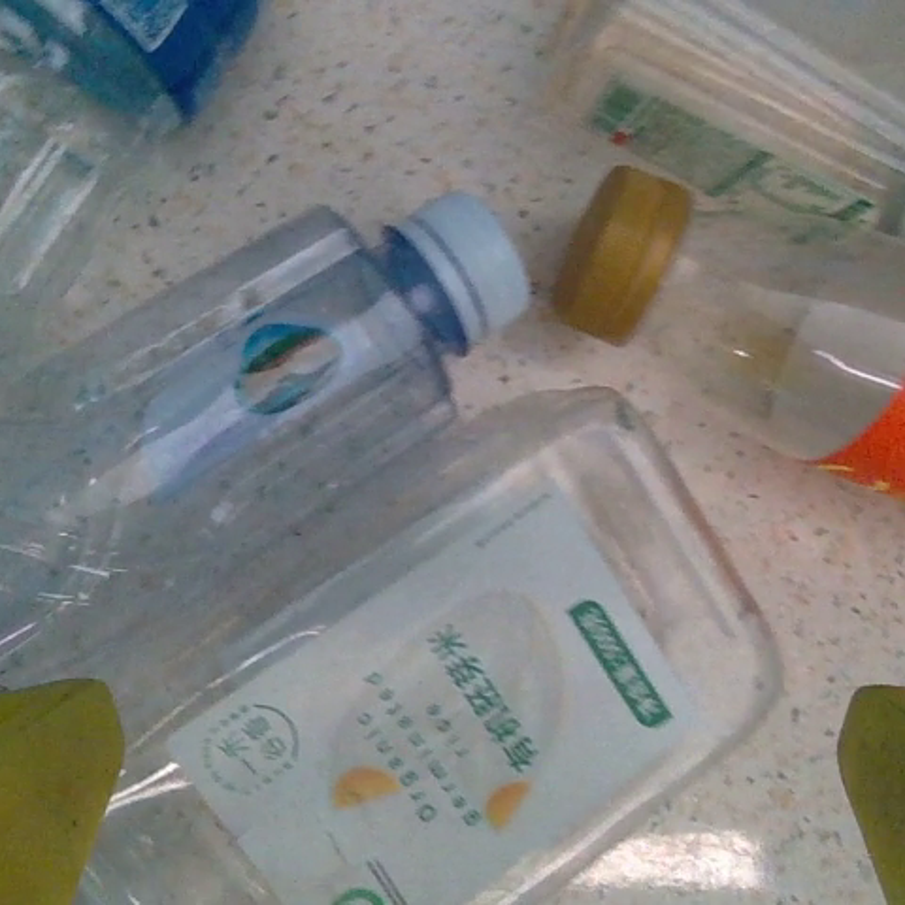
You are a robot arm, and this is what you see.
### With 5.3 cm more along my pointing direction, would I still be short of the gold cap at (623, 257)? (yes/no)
Yes

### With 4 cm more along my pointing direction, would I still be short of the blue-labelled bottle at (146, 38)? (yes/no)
Yes

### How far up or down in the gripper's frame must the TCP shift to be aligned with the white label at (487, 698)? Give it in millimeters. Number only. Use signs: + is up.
-35

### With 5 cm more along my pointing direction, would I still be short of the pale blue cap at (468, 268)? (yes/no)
Yes

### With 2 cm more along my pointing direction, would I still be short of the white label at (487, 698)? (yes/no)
Yes

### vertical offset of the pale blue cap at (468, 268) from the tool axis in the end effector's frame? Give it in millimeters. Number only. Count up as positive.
37

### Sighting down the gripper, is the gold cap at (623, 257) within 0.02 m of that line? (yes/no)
No

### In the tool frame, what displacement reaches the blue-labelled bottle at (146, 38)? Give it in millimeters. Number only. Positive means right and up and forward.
(-63, 80, 87)

